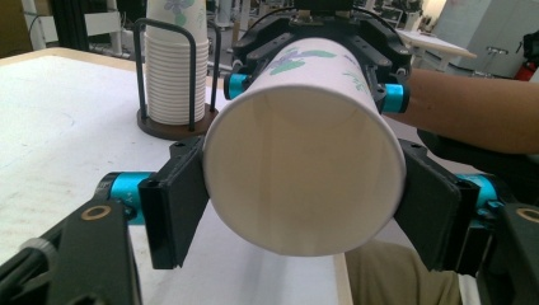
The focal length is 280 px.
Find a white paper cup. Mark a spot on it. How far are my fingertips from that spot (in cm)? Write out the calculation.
Where the fingertips would meet: at (293, 170), depth ≈ 11.4 cm
White paper cup: at (305, 170), depth ≈ 9.2 cm
Forward = object depth - fingertip depth = 9.2 - 11.4 = -2.2 cm
Right of the fingertips ≈ 0.2 cm
Down from the fingertips ≈ -0.1 cm
Total distance = √(forward² + right² + down²) = √((-2.2)² + 0.2² + (-0.1)²) = 2.2 cm
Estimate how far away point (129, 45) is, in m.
2.936
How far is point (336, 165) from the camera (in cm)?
9.0
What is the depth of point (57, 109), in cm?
34.9
